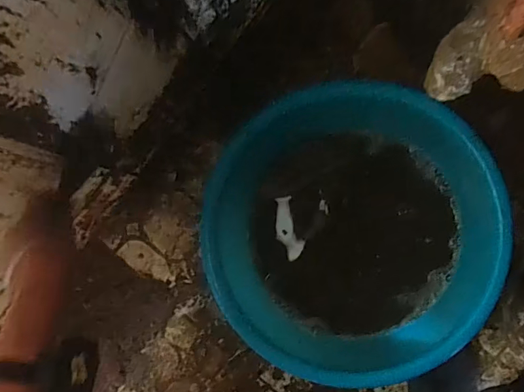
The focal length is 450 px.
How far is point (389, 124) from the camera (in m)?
0.549
